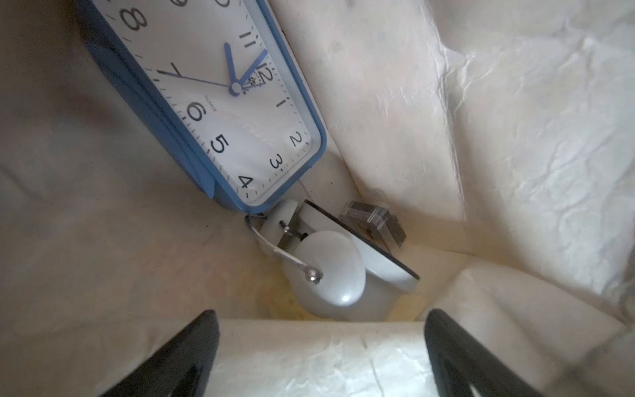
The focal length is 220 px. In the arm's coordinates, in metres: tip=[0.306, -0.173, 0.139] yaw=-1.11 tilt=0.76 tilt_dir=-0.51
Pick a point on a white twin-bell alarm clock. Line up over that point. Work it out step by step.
White twin-bell alarm clock: at (330, 271)
Spot straight below the gripper: (235, 253)
Error right in the picture ≈ 0.025 m
Error up in the picture ≈ 0.006 m, after correcting for the viewing angle (in raw pixels, the point is below the landing spot)
Picture right, in the arm's axes = (cos(yaw), sin(yaw)) = (cos(-1.11), sin(-1.11)) = (0.445, -0.896)
Picture up, in the arm's axes = (-sin(yaw), cos(yaw)) = (0.896, 0.445)
Move = error right · picture right + error up · picture up = 0.025 · (0.445, -0.896) + 0.006 · (0.896, 0.445) = (0.017, -0.020) m
Target = tip + move = (0.306, -0.173) + (0.017, -0.020) = (0.323, -0.193) m
Distance to move = √(0.017² + (-0.020)²) = 0.026 m
Lined up before moving (within 0.02 m)? 0.026 ≥ 0.02, so no
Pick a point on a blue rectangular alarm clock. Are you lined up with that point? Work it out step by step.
Blue rectangular alarm clock: at (220, 103)
Spot straight below the gripper: (235, 253)
Error right in the picture ≈ -0.016 m
Error up in the picture ≈ 0.105 m
Picture right, in the arm's axes = (cos(yaw), sin(yaw)) = (cos(-1.11), sin(-1.11)) = (0.445, -0.896)
Picture up, in the arm's axes = (-sin(yaw), cos(yaw)) = (0.896, 0.445)
Move = error right · picture right + error up · picture up = -0.016 · (0.445, -0.896) + 0.105 · (0.896, 0.445) = (0.087, 0.061) m
Target = tip + move = (0.306, -0.173) + (0.087, 0.061) = (0.393, -0.112) m
Distance to move = √(0.087² + 0.061²) = 0.106 m
Lined up (within 0.02 m)? 0.106 ≥ 0.02, so no
